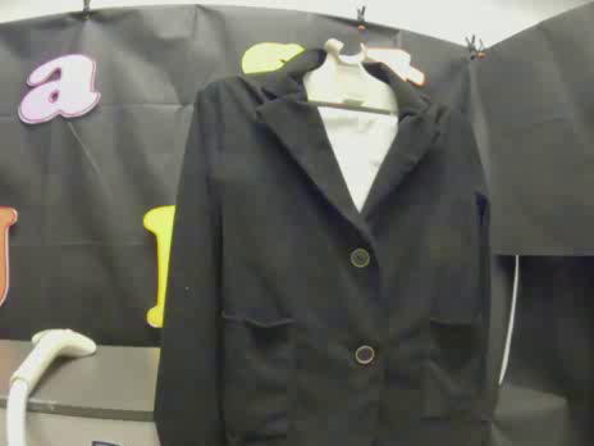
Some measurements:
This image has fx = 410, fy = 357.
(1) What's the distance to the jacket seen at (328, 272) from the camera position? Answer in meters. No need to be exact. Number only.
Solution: 0.48
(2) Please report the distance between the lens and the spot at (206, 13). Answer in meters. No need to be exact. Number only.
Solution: 0.98
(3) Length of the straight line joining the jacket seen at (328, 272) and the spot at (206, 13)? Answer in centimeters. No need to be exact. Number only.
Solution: 94
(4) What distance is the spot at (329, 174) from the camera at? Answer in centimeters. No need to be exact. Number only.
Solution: 51
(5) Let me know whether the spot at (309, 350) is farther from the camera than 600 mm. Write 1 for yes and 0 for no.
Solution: 0
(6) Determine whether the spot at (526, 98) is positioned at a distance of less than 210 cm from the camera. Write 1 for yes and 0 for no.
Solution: 1
